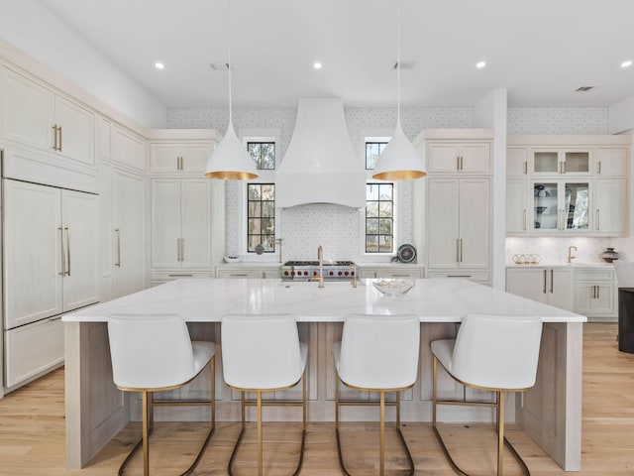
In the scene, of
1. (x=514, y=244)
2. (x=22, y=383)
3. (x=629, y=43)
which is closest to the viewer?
(x=22, y=383)

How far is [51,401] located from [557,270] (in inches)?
225

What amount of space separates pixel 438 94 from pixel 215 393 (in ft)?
14.6

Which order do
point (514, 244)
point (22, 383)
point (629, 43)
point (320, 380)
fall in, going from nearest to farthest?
point (320, 380) < point (22, 383) < point (629, 43) < point (514, 244)

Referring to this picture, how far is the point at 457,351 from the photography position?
171 centimetres

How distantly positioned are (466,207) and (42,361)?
4832mm

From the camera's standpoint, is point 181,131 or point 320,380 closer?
point 320,380

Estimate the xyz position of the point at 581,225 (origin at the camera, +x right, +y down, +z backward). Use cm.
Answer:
(378, -18, -479)

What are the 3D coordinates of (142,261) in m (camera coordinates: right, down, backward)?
(-2.28, 0.30, -4.36)

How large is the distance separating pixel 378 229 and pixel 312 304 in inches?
133

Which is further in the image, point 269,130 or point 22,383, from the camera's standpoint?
point 269,130

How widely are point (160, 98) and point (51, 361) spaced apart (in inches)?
140

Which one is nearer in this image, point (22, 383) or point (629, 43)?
point (22, 383)

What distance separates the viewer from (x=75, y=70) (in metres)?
3.28

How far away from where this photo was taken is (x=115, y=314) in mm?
1605

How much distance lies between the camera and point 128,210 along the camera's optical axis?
4.06 m

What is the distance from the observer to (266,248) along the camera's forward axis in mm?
5176

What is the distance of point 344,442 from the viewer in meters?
2.02

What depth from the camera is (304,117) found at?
15.3ft

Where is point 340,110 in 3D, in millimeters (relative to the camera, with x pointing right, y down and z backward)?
(325, -1778, -4676)

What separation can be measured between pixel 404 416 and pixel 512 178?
3.89 meters

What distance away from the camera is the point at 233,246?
5.13m

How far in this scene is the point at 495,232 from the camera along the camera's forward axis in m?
4.44
